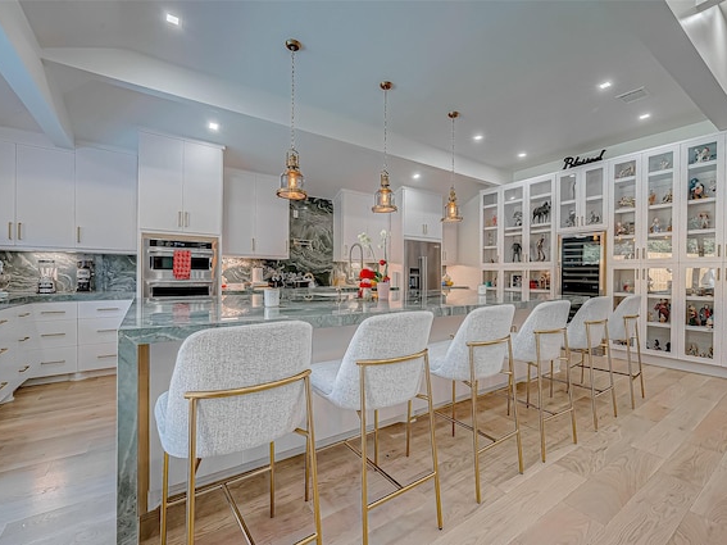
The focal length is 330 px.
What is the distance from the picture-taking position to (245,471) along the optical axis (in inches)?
71.7

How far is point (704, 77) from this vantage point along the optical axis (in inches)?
96.9

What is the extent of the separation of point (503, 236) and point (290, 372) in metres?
5.26

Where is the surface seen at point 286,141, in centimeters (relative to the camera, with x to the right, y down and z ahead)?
(-87, -149, 384)

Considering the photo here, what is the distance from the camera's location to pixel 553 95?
3270 mm

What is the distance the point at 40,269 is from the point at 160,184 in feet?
5.40

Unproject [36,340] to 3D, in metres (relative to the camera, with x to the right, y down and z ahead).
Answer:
(-3.11, 0.65, 3.28)

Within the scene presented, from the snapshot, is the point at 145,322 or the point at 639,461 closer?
the point at 145,322

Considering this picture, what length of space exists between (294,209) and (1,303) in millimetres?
3227

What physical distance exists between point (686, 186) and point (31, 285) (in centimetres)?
731

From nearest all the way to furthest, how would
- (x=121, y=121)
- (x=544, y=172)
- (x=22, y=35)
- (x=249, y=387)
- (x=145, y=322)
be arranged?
(x=249, y=387) < (x=145, y=322) < (x=22, y=35) < (x=121, y=121) < (x=544, y=172)

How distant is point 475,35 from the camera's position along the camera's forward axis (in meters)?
2.45

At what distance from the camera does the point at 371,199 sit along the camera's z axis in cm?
555

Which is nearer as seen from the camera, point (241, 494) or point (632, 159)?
point (241, 494)

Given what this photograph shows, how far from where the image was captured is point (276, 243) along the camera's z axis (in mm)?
4766

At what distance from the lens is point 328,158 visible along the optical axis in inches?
170

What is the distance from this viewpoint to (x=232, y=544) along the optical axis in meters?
1.41

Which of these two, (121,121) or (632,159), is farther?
(632,159)

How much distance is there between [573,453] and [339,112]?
12.0ft

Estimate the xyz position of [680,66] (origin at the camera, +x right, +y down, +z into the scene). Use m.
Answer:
(2.28, -1.48, 2.33)

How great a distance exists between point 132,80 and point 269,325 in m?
2.86

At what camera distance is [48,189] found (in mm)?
3547

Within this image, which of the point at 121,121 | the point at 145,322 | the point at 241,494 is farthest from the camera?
the point at 121,121
